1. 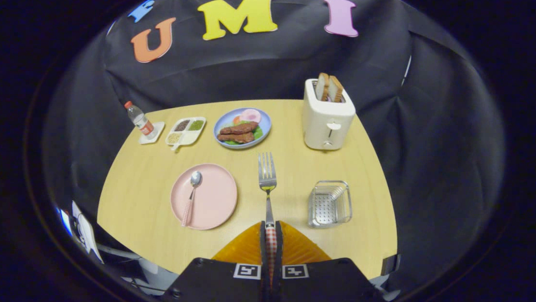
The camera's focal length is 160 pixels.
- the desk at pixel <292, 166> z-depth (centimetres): 44.3
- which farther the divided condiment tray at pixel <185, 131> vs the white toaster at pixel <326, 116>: divided condiment tray
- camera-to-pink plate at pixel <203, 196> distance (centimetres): 38.6
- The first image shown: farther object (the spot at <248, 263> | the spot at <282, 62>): spot at <282, 62>
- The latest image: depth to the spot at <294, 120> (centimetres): 58.1
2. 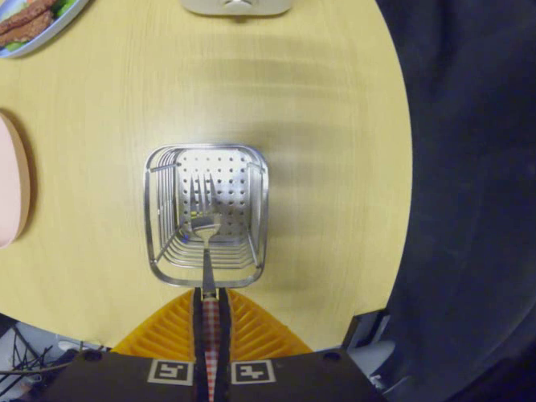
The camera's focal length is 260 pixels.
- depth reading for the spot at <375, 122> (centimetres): 26.3
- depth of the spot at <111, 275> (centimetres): 24.9
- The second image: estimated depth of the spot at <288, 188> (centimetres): 25.9
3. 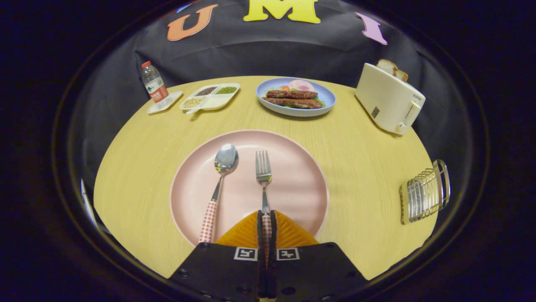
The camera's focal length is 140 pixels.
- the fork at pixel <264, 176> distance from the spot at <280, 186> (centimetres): 2.8
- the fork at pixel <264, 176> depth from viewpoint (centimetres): 18.2
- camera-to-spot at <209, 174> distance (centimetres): 18.0
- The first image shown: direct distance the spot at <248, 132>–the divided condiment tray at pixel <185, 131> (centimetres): 26.6
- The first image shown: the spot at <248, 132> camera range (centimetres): 50.6
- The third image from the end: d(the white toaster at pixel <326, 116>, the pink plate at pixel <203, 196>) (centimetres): 40.6
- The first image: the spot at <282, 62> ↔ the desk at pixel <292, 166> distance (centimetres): 55.1
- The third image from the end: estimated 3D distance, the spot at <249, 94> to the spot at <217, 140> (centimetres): 41.9
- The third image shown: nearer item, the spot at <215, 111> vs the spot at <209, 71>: spot at <215, 111>
